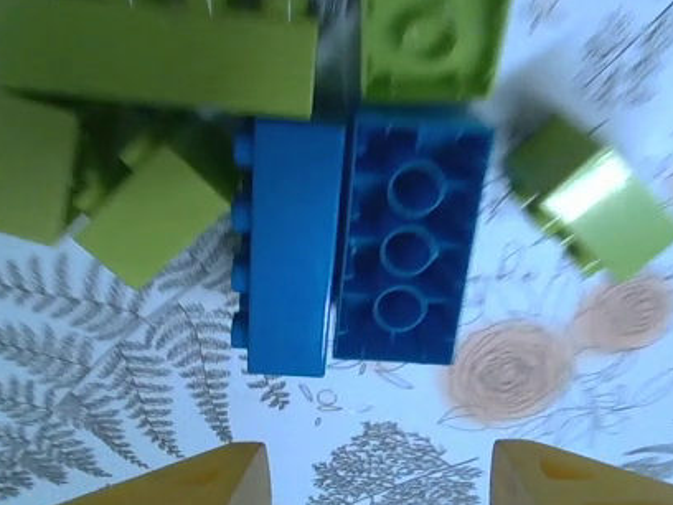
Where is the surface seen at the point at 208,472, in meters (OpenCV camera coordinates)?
(-0.016, 0.028, 0.082)

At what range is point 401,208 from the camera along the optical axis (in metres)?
0.149

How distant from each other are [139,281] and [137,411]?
0.071m

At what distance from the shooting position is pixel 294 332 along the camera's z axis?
0.506 ft

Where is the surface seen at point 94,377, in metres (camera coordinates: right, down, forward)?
(-0.073, 0.037, 0.198)

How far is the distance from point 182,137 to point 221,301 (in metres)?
0.059

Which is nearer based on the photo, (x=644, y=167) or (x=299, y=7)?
(x=299, y=7)

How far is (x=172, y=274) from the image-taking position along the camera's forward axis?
0.183 meters

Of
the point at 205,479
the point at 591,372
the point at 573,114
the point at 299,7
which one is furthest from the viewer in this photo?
the point at 591,372

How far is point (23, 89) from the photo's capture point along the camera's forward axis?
130 mm

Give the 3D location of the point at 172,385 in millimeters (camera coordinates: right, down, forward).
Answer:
(-50, 40, 200)

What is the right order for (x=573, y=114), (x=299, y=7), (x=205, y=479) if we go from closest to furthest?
(x=205, y=479), (x=299, y=7), (x=573, y=114)

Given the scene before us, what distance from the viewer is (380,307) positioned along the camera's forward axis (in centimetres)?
16.2

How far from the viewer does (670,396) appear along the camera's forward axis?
0.203m

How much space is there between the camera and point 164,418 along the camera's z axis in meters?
0.205

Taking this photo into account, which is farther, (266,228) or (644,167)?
(644,167)

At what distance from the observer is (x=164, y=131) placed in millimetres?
142

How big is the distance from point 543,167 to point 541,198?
0.040 feet

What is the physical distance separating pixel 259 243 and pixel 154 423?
0.092m

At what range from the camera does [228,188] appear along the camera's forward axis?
146 millimetres

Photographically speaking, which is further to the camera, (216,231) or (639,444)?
(639,444)

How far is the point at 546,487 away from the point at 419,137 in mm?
89

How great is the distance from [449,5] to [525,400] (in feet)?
0.415
